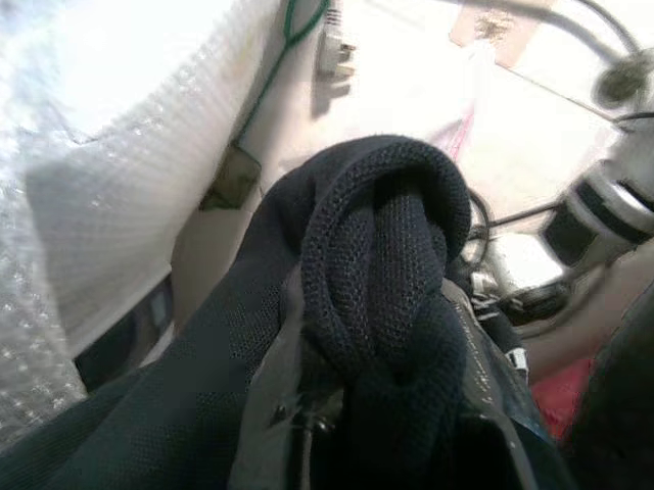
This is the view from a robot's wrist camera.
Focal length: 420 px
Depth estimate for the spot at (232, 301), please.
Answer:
~9.9 centimetres
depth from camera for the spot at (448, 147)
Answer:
~46.4 centimetres
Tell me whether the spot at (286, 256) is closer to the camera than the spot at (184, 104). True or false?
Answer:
true
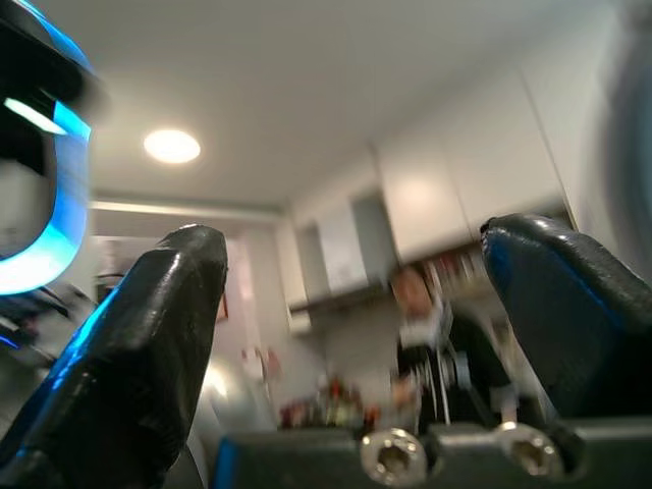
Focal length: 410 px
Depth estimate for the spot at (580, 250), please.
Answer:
~7.3 centimetres
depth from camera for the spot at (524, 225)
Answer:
~8.6 centimetres
